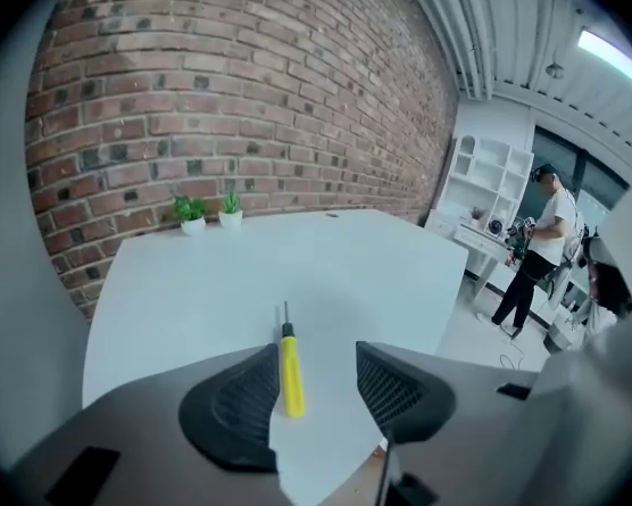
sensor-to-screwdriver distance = 145 millimetres
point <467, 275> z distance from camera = 2073 millimetres
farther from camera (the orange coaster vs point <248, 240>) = Not found
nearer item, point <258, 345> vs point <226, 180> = Point <258, 345>
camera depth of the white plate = Not found
